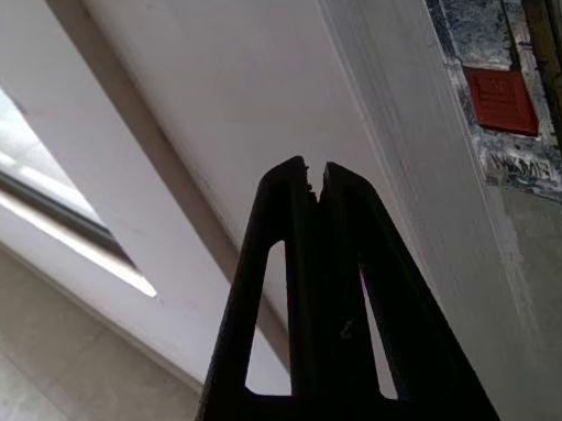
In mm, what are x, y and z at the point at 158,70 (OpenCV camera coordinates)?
(-140, -160, 801)

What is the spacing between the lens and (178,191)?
976 mm

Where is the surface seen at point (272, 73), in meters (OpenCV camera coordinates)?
(-0.009, -0.125, 0.636)

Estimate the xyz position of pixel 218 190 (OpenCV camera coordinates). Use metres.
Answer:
(-0.083, -0.027, 0.922)

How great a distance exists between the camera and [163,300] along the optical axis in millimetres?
1441

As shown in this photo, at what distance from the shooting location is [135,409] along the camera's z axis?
200.5cm

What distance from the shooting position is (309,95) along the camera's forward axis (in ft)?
2.022

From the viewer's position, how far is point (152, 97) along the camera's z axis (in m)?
0.868

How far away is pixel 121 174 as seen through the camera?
103.8 cm

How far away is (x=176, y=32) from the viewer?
2.323 feet

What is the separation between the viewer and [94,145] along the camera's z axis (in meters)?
1.036

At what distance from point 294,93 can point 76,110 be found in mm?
454

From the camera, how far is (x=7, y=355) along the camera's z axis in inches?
89.10
